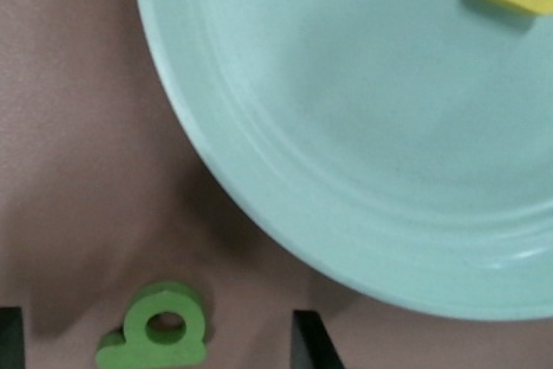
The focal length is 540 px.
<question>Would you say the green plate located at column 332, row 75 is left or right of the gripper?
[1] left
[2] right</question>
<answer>2</answer>
